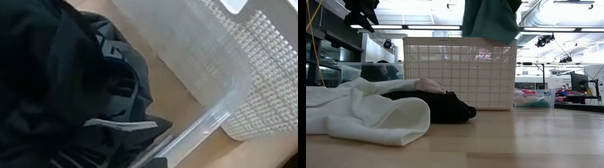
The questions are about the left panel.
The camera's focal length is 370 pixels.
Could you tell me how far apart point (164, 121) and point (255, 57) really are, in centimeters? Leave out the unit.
9.0
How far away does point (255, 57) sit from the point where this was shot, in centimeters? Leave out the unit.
25.2
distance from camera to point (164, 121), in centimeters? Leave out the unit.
29.6
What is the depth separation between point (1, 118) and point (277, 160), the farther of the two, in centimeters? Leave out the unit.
17.9
